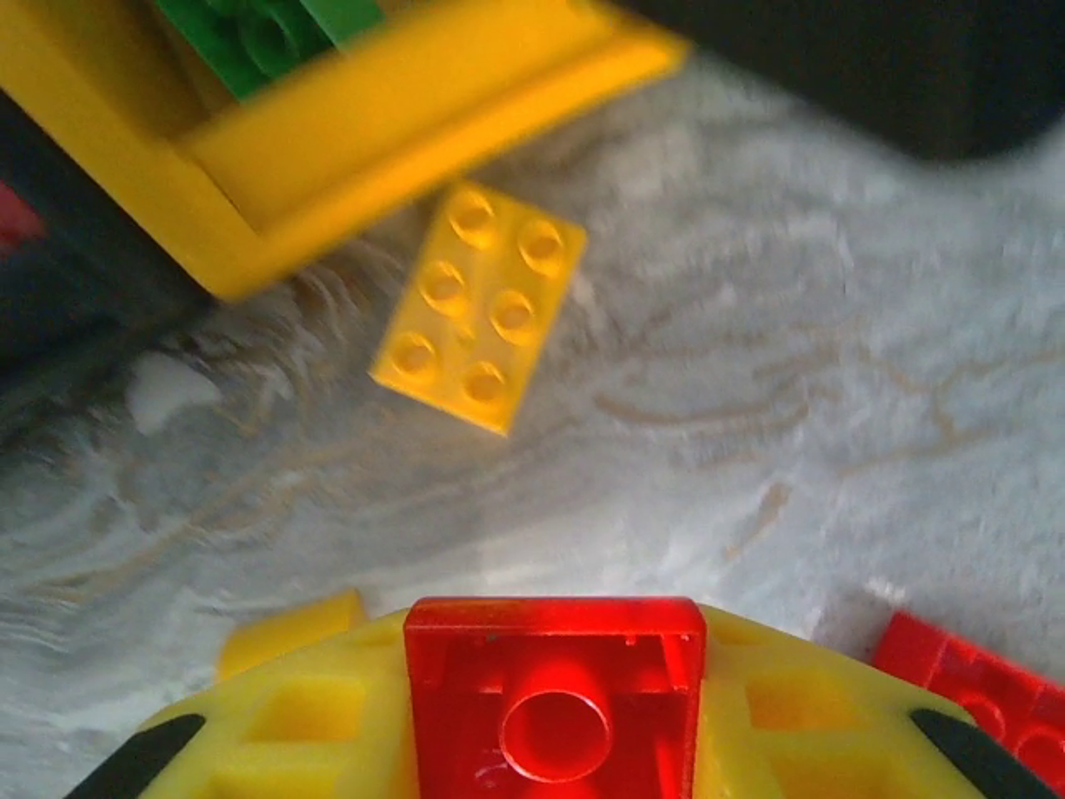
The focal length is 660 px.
Operator: the yellow brick how wide
Answer in centimeters.
Robot: 3.2
Operator: What's the span of the yellow brick along its longest direction, in centimeters?
Robot: 4.8
Operator: Let me know the depth of the yellow bin. Answer in centimeters.
Robot: 12.1
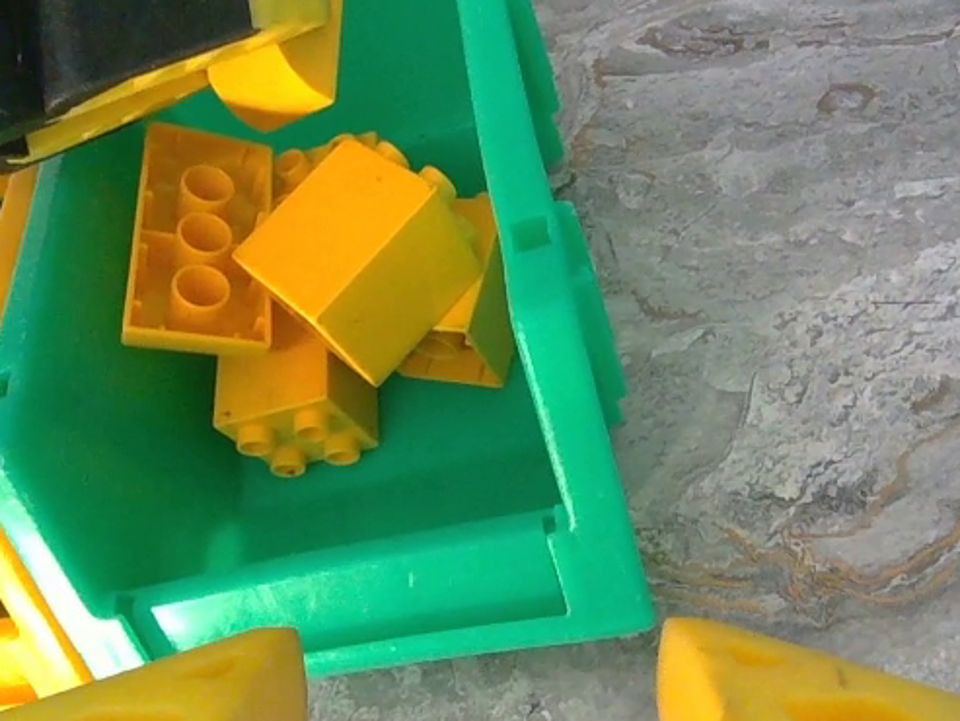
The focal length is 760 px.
Operator: the yellow bricks how wide
Answer in centimeters.
Robot: 4.5
Operator: Let me know the depth of the yellow bricks. Answer in centimeters.
Robot: 15.7
